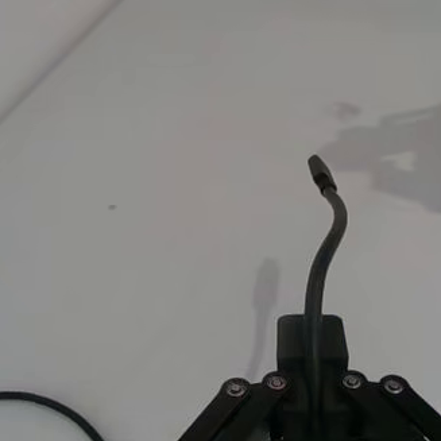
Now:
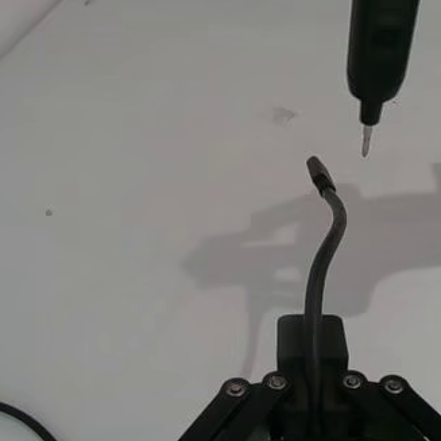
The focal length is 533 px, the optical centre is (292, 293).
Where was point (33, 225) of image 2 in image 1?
[87, 220]
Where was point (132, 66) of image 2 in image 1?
[194, 58]
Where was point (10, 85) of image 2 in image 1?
[74, 79]
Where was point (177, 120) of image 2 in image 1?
[235, 114]
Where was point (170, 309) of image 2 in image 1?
[218, 311]
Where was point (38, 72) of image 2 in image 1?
[102, 65]
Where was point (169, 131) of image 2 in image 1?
[226, 125]
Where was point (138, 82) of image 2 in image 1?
[198, 75]
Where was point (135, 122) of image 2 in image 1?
[193, 115]
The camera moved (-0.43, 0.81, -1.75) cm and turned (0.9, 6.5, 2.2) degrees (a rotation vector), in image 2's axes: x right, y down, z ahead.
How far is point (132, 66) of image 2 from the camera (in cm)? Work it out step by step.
Same point in image 1: (194, 58)
Lens distortion: small
With the camera's turn undone = (194, 58) rotated by (-0.9, -6.5, -2.2) degrees = (122, 67)
Shift in x = 122 - 132 = -10 px
Pixels from centre = 122 - 292 = -170 px
Depth = (focal length · move right - pixels from centre · move ahead) / shift = (533 · (-0.43) - (-170) · (-1.75)) / (-10) = (-229.19 - 297.5) / (-10) = -526.69 / (-10) = 52.7 cm
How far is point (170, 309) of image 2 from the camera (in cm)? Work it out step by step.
Same point in image 1: (218, 311)
Lens distortion: small
With the camera's turn undone = (218, 311) rotated by (-0.9, -6.5, -2.2) degrees = (156, 324)
Shift in y = 324 - 309 = 15 px
Pixels from centre = 324 - 293 = 31 px
Depth = (focal length · move down - pixels from centre · move ahead) / shift = (533 · 0.81 - 31 · (-1.75)) / 15 = (431.73 - (-54.25)) / 15 = 485.98 / 15 = 32.4 cm
